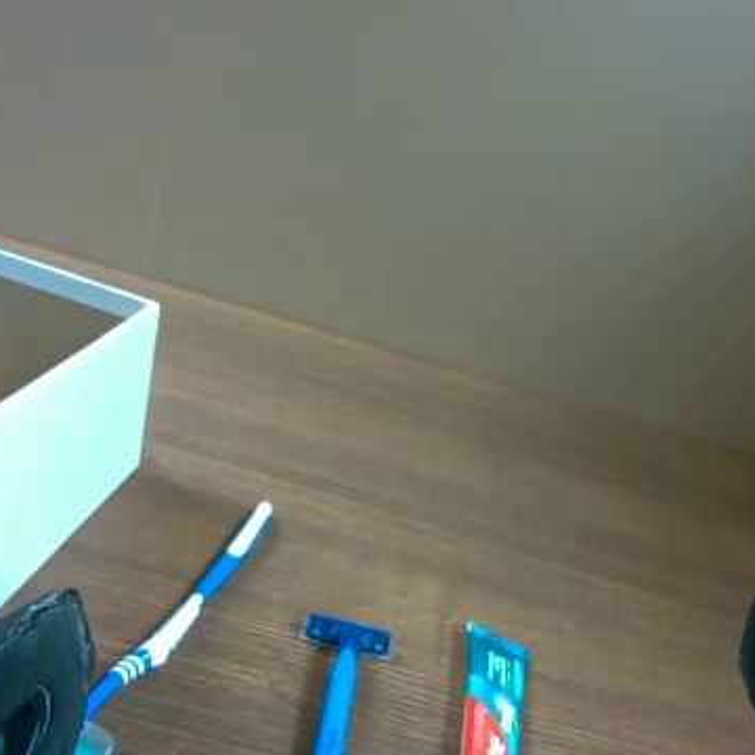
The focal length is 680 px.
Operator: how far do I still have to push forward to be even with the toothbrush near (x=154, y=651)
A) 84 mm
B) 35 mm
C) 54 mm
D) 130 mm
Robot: D)
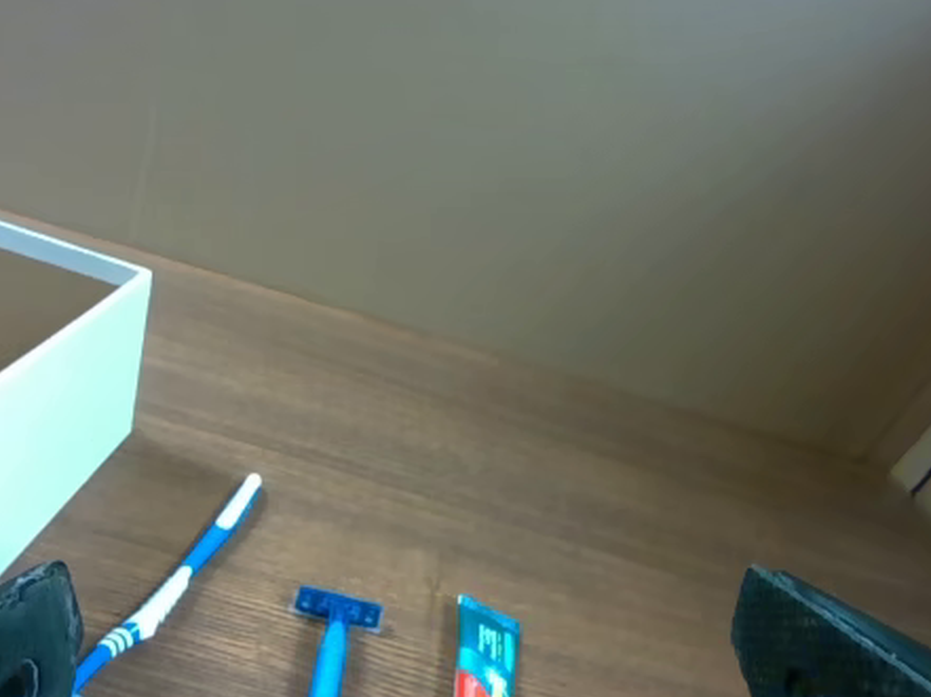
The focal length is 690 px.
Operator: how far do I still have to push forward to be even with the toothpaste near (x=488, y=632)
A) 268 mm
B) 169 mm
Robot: B)
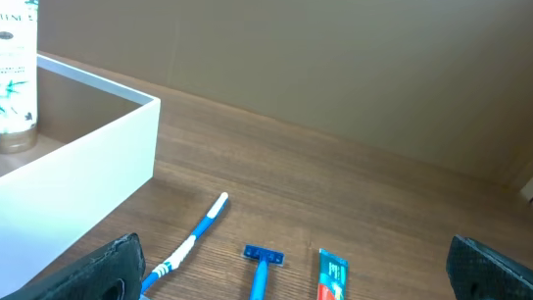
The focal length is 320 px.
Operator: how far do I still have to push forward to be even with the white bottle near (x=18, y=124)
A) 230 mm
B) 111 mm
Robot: A)
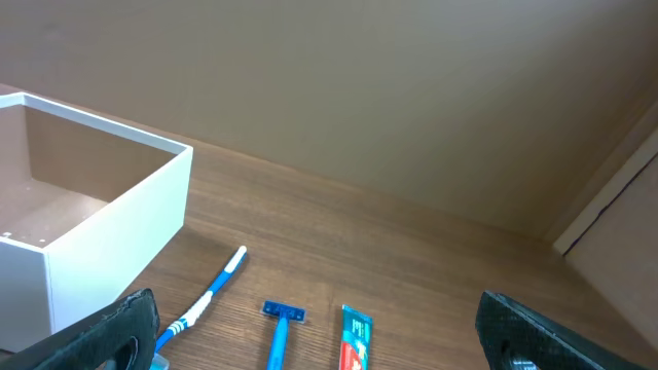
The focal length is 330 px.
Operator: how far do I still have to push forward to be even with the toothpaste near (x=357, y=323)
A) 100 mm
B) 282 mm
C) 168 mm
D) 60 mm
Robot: C)
